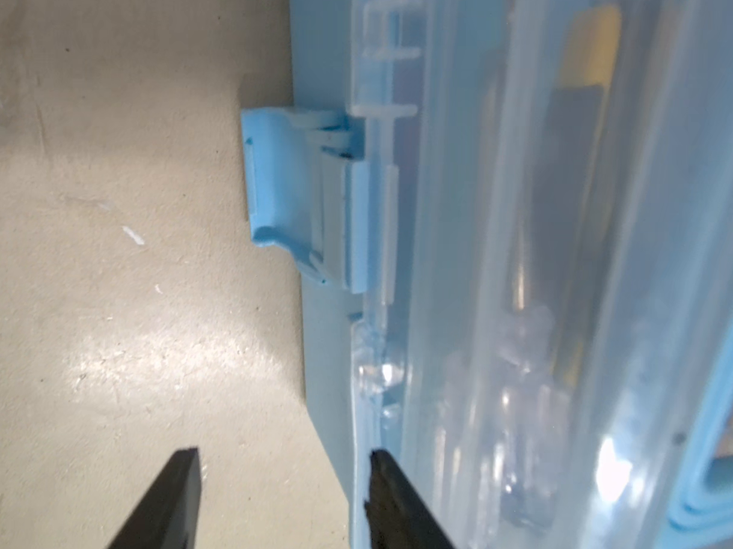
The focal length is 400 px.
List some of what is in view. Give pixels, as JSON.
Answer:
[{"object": "pale blue latch", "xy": [289, 194]}]

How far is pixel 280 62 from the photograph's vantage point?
14.3cm

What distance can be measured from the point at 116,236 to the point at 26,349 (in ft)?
0.177

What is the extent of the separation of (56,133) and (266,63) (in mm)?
77

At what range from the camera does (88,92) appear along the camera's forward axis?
0.115 metres

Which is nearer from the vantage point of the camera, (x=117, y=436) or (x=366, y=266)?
(x=366, y=266)

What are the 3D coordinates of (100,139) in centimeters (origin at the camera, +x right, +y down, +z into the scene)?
(-9.2, -4.4, 12.2)

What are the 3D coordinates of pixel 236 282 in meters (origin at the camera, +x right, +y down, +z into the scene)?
(-0.056, 0.003, 0.167)

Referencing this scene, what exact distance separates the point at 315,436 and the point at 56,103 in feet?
0.613

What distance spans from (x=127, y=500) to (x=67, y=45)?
18.4 cm

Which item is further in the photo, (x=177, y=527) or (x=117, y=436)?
(x=117, y=436)

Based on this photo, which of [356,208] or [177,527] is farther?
[356,208]

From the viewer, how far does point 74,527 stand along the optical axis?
17.1 cm

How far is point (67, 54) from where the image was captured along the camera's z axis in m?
0.109

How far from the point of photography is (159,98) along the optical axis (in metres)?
0.127

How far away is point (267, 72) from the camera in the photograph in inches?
5.58

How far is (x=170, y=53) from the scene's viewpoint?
4.86 inches

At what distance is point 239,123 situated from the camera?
14.3 cm
